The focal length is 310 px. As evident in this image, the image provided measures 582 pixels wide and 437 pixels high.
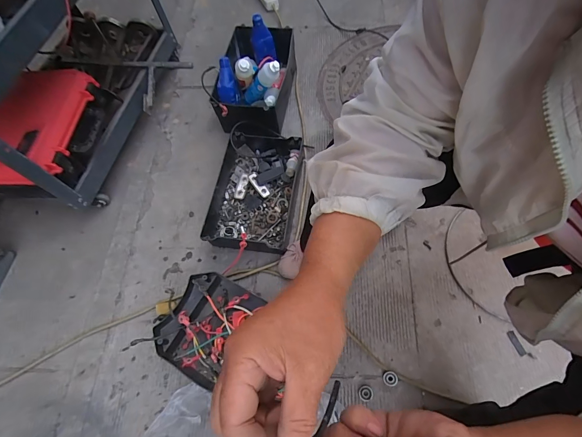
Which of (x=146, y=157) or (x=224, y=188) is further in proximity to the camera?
(x=146, y=157)

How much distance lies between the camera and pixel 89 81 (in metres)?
0.874

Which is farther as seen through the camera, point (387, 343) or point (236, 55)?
point (236, 55)

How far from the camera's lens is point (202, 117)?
3.370 ft

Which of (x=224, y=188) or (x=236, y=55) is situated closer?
(x=224, y=188)

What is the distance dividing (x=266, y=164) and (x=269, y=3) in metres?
0.655

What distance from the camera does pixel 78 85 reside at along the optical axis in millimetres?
856

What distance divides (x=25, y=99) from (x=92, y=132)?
0.463ft

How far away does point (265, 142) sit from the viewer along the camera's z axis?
0.905 m

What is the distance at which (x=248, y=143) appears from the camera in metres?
0.925

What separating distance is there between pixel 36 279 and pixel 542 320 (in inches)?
43.57

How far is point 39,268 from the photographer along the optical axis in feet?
2.949

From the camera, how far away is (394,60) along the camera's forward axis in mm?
259

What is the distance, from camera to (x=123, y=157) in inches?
38.83

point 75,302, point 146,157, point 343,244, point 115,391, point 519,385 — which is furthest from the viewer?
point 146,157

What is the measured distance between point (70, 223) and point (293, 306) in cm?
98.4

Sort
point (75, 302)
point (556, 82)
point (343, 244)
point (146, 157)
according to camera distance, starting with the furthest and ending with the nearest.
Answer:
1. point (146, 157)
2. point (75, 302)
3. point (343, 244)
4. point (556, 82)

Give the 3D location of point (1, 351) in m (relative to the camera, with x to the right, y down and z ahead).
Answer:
(-0.720, 0.332, 0.811)

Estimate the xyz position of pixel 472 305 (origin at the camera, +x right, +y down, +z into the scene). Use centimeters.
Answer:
(44.1, 21.1, 73.9)

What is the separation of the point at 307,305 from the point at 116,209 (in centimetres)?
91.3

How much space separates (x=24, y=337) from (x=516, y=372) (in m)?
1.187

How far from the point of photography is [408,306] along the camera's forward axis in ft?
2.463

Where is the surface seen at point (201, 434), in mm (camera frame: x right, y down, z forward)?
(-194, 472, 686)
